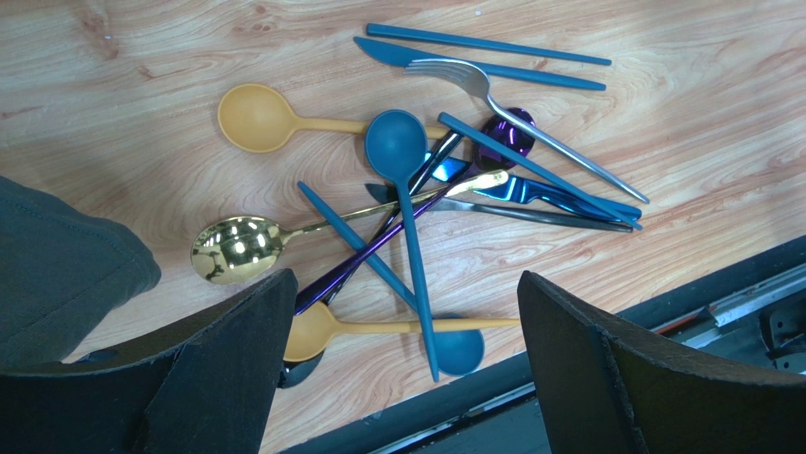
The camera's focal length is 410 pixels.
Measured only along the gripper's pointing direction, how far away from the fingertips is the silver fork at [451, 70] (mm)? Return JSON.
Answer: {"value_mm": 175}
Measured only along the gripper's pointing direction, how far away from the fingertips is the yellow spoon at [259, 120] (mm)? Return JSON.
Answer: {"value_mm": 129}
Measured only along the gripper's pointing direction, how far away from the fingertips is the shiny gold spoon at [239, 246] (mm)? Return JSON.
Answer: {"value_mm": 63}
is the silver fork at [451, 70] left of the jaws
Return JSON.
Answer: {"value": false}
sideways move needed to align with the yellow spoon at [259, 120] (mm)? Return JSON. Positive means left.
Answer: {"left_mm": 92}
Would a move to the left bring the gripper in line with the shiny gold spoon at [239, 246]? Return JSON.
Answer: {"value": true}
